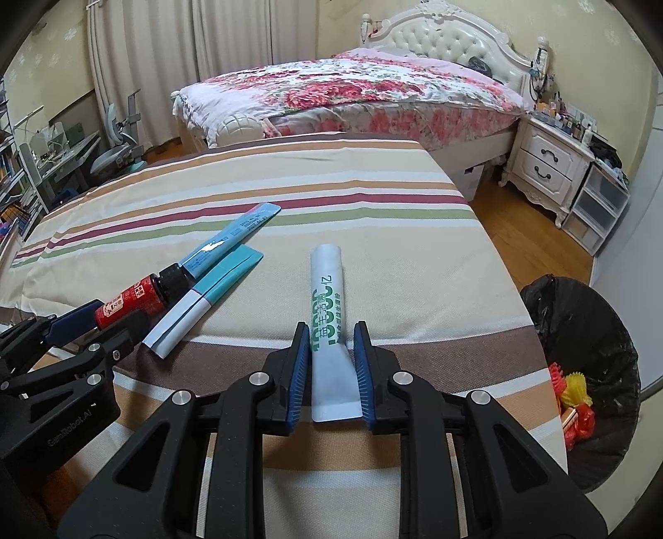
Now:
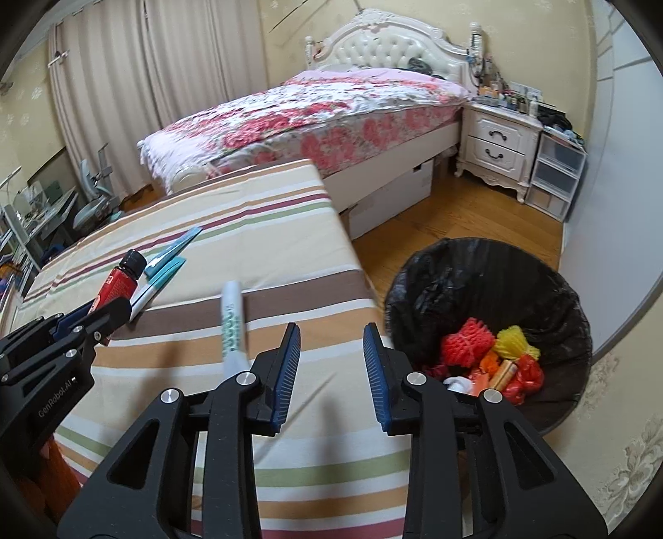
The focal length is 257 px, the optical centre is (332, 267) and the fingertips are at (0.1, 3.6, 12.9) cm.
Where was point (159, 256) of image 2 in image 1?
[210, 240]
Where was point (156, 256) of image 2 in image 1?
[205, 240]
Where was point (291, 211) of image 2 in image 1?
[432, 212]
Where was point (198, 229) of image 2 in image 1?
[274, 207]
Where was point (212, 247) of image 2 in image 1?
[311, 242]
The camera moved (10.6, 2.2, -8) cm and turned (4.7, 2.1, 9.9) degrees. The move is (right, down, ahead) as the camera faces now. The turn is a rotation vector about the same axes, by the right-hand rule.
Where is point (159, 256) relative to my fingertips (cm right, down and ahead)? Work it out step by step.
Match in image 1: (210, 240)
Lens distortion: too large to triangulate
Estimated depth ≈ 24.0 cm
Right of the camera ≈ -19.5 cm
Down from the camera ≈ -1.3 cm
Offset = (right, down, depth) − fingertips = (-19.5, -1.3, 24.0) − (0.1, 3.6, 12.9) = (-19.6, -4.9, 11.1) cm
If I closed now, would that point be between the fingertips? no
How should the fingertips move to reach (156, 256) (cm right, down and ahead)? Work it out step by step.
Match in image 1: (205, 240)
Lens distortion: too large to triangulate
Estimated depth ≈ 23.9 cm
Right of the camera ≈ -19.8 cm
Down from the camera ≈ -1.2 cm
Offset = (right, down, depth) − fingertips = (-19.8, -1.2, 23.9) − (0.1, 3.6, 12.9) = (-19.9, -4.8, 11.0) cm
If I closed now, would that point be between the fingertips? no
